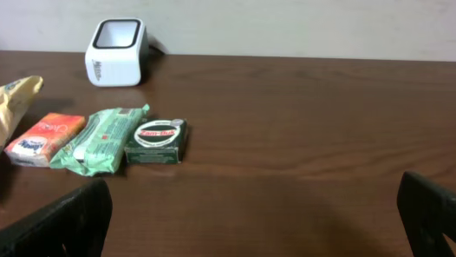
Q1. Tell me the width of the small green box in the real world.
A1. 2.6 in

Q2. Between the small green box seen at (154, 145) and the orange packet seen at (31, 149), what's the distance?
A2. 5.3 in

